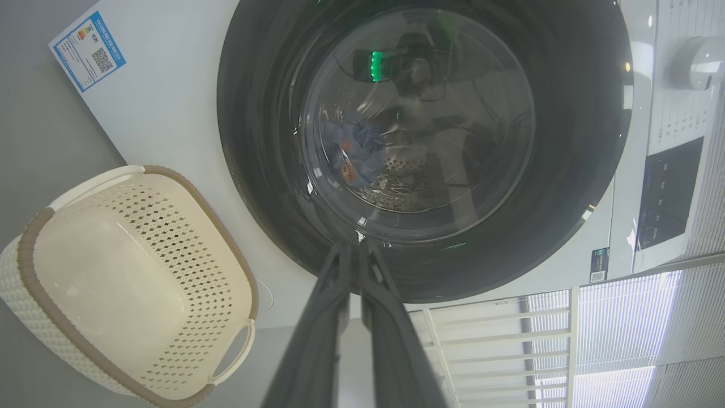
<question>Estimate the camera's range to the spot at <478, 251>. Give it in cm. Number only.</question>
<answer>40.7</answer>
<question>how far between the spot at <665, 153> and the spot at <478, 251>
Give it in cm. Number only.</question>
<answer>28.3</answer>
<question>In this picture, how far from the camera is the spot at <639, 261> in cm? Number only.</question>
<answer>42.9</answer>
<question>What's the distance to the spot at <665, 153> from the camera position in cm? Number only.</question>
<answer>35.5</answer>
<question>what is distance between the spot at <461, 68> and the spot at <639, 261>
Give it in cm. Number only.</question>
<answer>42.4</answer>
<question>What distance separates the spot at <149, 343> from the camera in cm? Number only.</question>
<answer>41.5</answer>
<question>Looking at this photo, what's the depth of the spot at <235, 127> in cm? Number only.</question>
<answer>38.8</answer>
